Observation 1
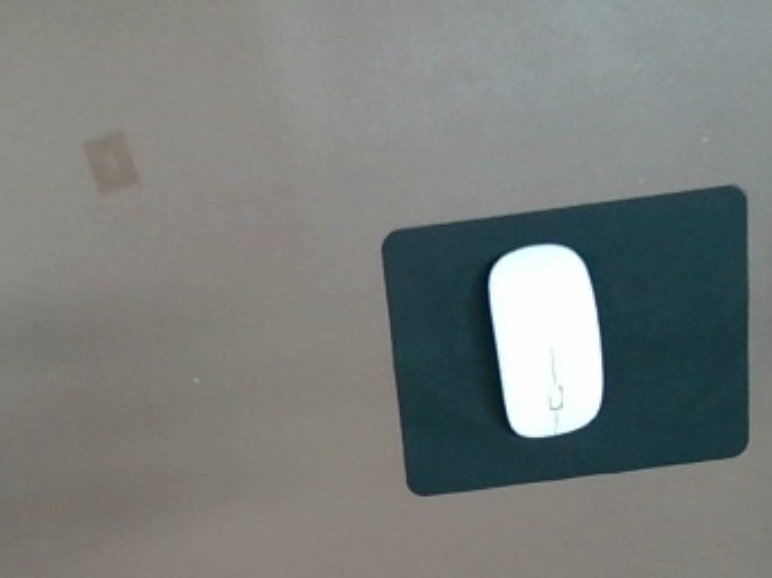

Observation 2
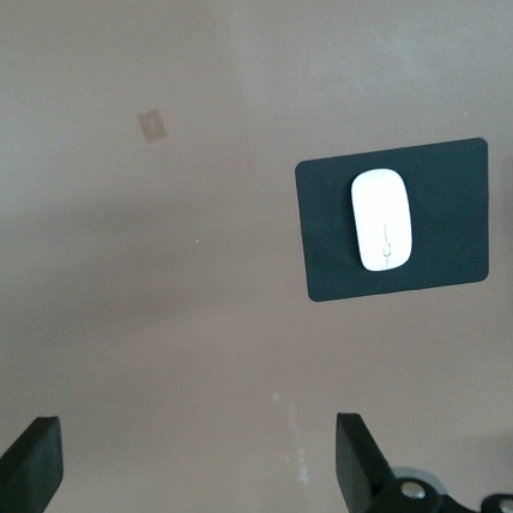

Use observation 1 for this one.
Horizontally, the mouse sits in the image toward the right.
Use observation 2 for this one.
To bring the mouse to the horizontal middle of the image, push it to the left.
